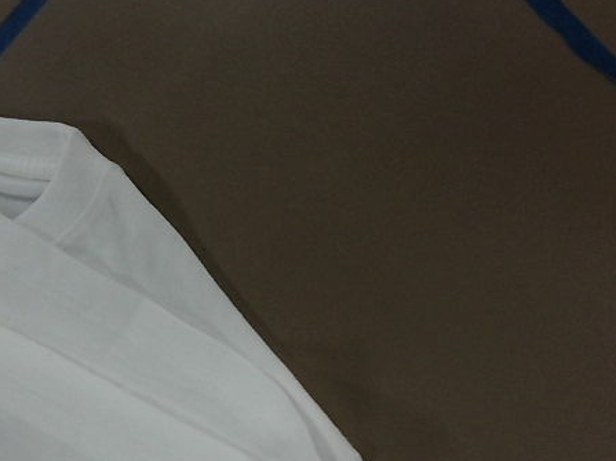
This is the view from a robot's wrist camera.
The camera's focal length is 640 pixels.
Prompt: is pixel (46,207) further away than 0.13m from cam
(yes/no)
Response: yes

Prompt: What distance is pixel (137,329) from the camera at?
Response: ~0.290m

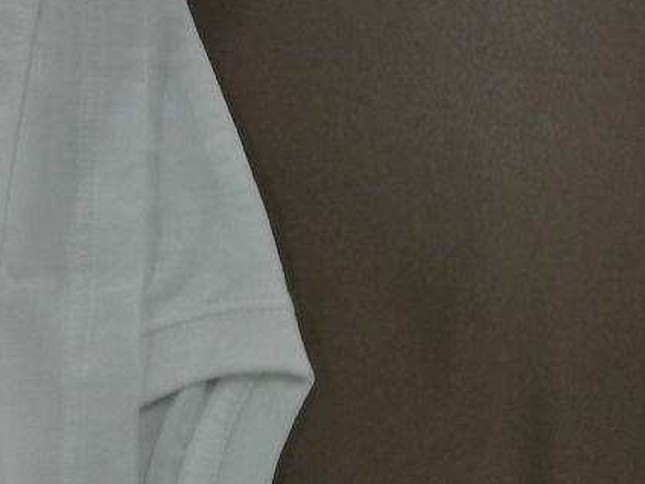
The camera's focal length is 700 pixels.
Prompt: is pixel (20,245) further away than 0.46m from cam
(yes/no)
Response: no

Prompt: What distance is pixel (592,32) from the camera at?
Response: ~0.248m

